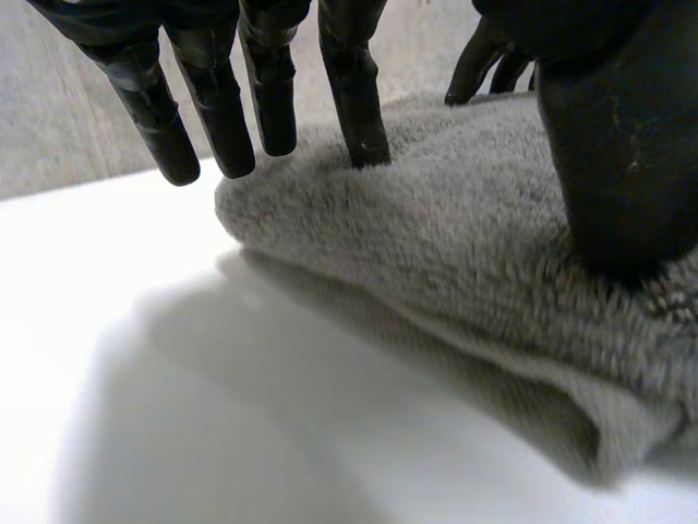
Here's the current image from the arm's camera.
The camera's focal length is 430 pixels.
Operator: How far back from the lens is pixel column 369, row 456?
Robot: Around 0.175 metres.
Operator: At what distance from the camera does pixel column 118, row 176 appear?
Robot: Around 0.589 metres.
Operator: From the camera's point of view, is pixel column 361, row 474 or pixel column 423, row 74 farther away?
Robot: Pixel column 423, row 74.
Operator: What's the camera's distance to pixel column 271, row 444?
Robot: Around 0.182 metres.
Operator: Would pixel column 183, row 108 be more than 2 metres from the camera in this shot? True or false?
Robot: False.
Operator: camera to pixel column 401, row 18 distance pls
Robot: Around 0.805 metres.
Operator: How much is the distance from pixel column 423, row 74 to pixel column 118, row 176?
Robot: Around 0.609 metres.
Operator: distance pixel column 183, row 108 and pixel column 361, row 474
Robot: Around 0.603 metres.
